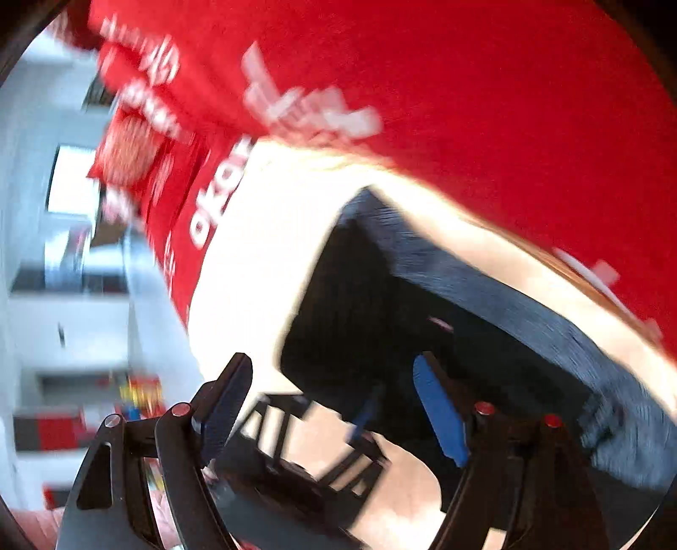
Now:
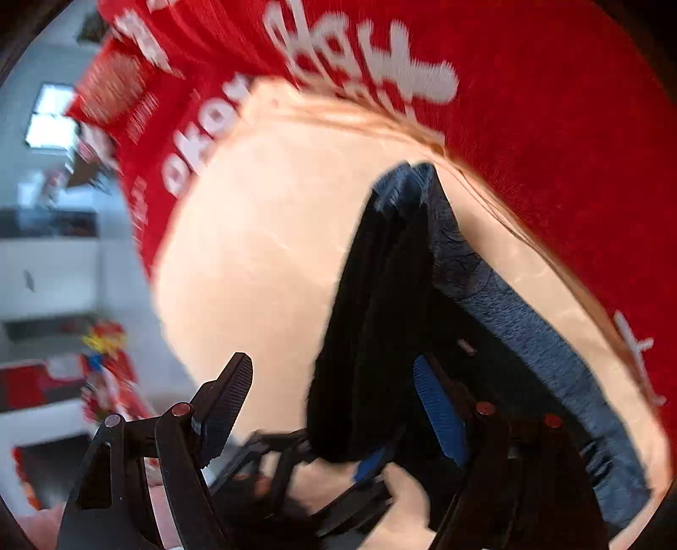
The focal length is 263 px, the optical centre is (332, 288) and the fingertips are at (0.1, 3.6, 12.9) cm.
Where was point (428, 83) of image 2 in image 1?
[363, 124]
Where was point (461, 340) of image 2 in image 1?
[435, 318]
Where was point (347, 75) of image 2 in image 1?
[312, 129]
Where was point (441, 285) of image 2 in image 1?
[404, 275]
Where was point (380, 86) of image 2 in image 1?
[335, 133]
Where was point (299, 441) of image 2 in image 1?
[298, 397]
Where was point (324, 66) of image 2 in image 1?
[296, 125]
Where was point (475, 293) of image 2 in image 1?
[438, 276]
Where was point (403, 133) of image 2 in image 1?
[367, 164]
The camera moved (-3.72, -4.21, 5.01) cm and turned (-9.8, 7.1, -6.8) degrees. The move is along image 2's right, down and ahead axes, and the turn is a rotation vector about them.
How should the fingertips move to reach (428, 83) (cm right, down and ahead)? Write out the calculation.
Same point in image 1: (363, 124)
Lens distortion: too large to triangulate
Depth ~ 11.0 cm
Right of the camera ~ 5.6 cm
Down from the camera ~ -11.9 cm
Offset = (right, down, depth) - fingertips = (5.6, -11.9, 11.0) - (0.1, 3.6, 12.9) = (5.5, -15.5, -1.9) cm
Between the fingers? no
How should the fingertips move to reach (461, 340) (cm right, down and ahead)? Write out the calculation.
Same point in image 1: (435, 318)
Lens distortion: too large to triangulate
Depth ~ 18.7 cm
Right of the camera ~ 10.3 cm
Down from the camera ~ 4.1 cm
Offset = (right, down, depth) - fingertips = (10.3, 4.1, 18.7) - (0.1, 3.6, 12.9) = (10.2, 0.5, 5.8) cm
Between the fingers? no
